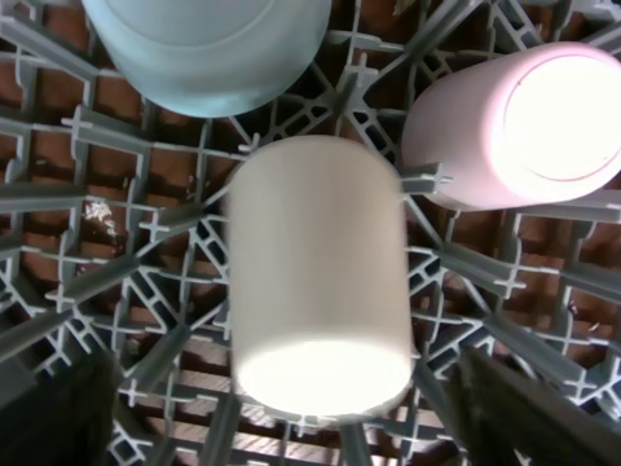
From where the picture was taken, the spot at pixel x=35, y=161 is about 25.0 cm away.
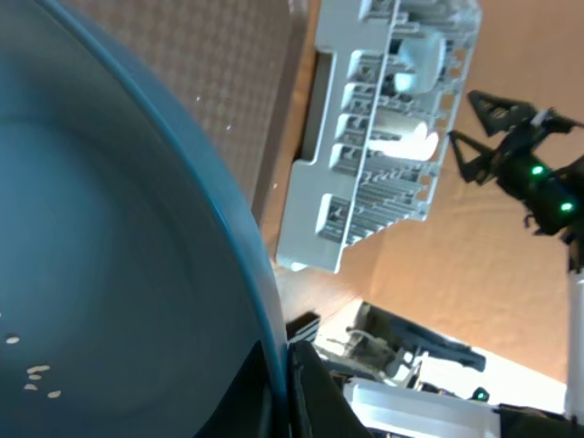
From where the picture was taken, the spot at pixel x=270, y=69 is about 46.7 cm away.
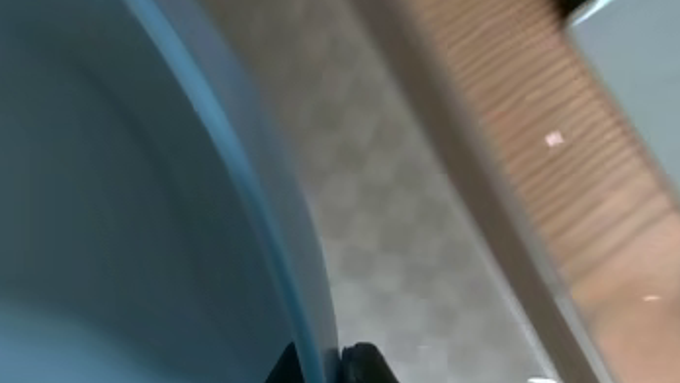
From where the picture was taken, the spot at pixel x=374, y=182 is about 23.8 cm away.
